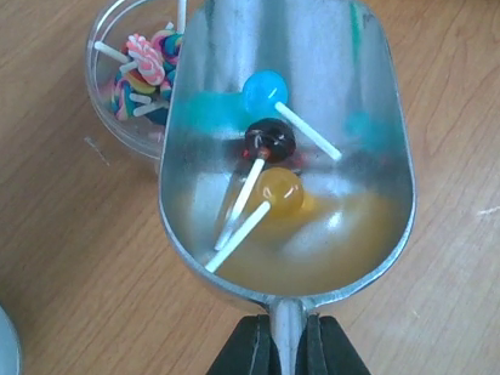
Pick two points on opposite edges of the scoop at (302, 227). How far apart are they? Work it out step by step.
True span: about 5.2 cm
Endpoints: (165, 227), (410, 227)
Span in the image = 410 - 165 = 245 px
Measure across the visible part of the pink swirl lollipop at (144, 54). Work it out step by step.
True span: about 2.4 cm
Endpoints: (134, 35), (161, 83)
Span in the image = sqrt((161 - 134)^2 + (83 - 35)^2) = 55 px
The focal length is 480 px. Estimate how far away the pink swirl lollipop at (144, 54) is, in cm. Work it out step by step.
Depth = focal length * true span / span in the image = 480 * 2.4 / 55 = 20.9 cm
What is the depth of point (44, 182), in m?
0.232
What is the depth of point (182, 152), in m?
0.113
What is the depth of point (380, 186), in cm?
11.5
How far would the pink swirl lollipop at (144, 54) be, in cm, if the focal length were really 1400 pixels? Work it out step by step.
Depth = focal length * true span / span in the image = 1400 * 2.4 / 55 = 61.1 cm
